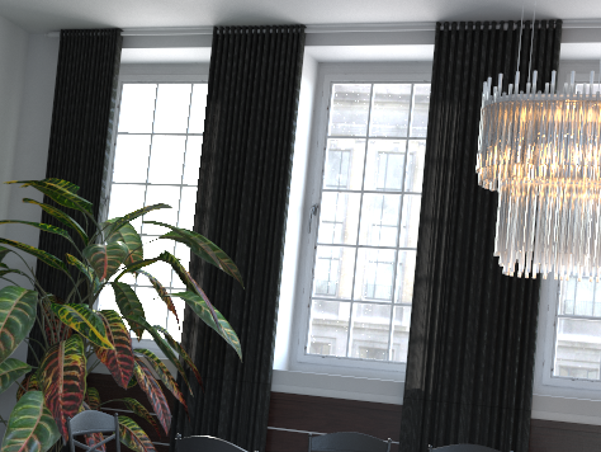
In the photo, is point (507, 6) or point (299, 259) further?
point (299, 259)

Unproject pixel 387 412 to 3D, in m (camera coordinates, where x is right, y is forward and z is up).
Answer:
(0.50, 6.42, -1.07)

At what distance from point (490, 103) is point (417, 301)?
7.00 feet

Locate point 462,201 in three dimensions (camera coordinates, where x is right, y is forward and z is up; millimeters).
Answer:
(917, 6359, 139)

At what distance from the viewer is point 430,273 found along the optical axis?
6.40 metres

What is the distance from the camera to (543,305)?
653 centimetres

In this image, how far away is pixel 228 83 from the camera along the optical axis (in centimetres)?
703

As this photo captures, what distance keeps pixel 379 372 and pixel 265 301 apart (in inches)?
32.6

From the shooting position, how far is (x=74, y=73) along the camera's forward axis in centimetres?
746

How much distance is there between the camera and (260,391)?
21.8 ft

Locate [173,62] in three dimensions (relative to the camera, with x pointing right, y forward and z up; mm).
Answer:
(-860, 7679, 1099)

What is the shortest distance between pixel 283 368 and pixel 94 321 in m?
1.57

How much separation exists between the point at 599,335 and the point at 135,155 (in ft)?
10.9

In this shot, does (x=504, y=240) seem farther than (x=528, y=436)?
No

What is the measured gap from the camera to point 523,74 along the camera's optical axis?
6344 mm

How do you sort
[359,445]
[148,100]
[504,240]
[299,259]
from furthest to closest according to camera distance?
[148,100] → [299,259] → [359,445] → [504,240]

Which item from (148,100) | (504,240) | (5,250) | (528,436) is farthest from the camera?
(148,100)

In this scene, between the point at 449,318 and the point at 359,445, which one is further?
the point at 449,318

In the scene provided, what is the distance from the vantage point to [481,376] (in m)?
6.17

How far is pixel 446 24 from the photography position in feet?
21.5

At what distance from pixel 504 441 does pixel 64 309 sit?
2.47m

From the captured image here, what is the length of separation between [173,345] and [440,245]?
5.49 ft

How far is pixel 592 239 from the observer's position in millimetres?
4228
